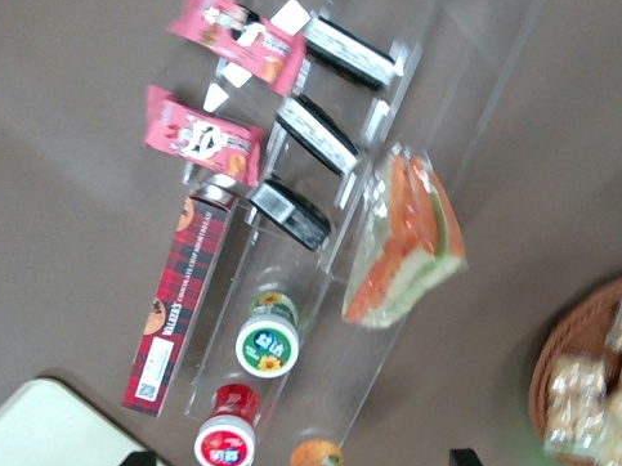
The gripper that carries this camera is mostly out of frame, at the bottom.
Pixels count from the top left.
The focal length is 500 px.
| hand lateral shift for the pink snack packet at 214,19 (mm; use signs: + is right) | -104 |
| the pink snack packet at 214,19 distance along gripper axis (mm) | 322 |
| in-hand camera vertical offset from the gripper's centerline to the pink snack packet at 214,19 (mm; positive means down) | -252 |
